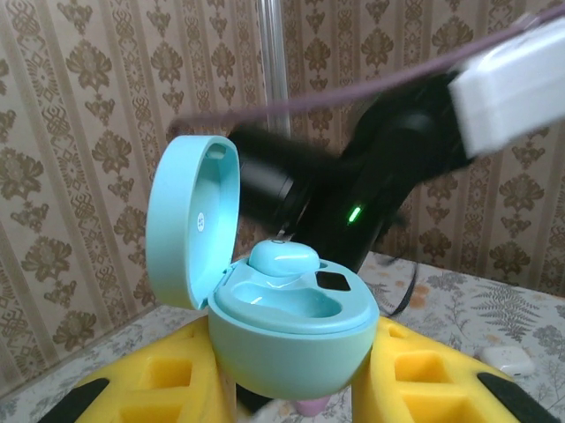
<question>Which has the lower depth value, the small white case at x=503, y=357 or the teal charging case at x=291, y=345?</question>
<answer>the teal charging case</answer>
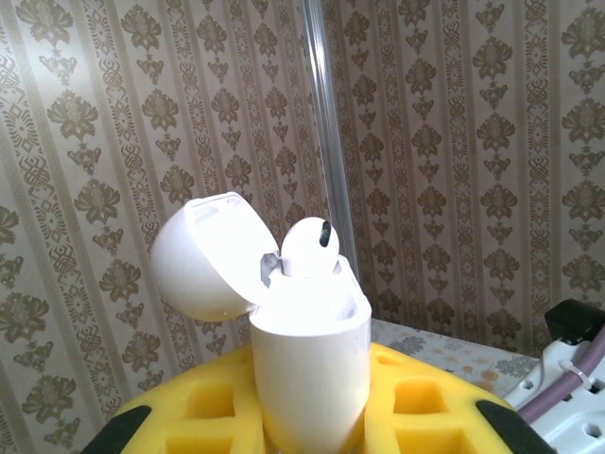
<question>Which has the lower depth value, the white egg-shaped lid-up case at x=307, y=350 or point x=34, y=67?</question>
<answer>the white egg-shaped lid-up case at x=307, y=350</answer>
